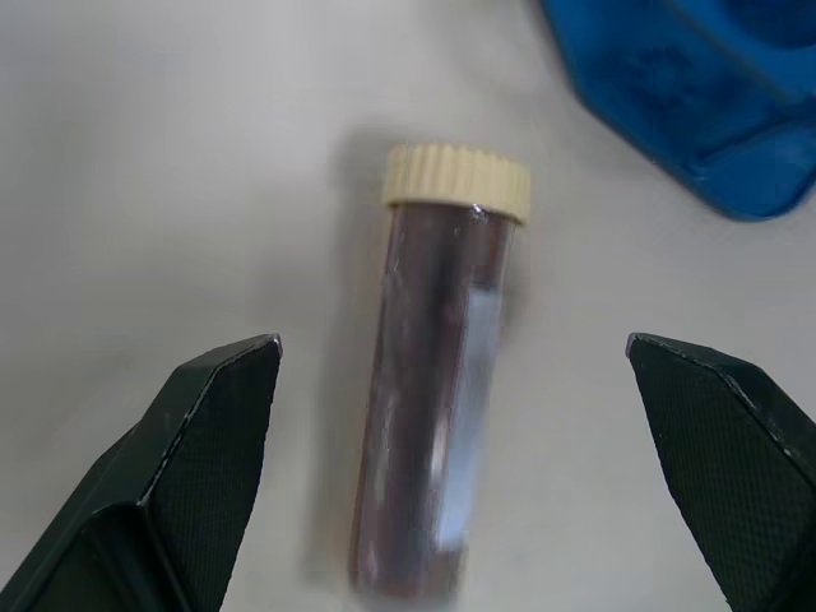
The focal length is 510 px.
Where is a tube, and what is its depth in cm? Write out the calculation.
Pixel: (440, 408)
Edges: (372, 371), (490, 381)
Span in pixels = √((490 - 372)² + (381 - 371)²) = 118 px
True span ≈ 2.8 cm
Distance = focal length · true span / span in pixels = 510 · 2.8 / 118 = 12.1 cm
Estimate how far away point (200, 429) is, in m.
0.067
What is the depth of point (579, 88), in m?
0.133
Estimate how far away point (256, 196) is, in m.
0.126
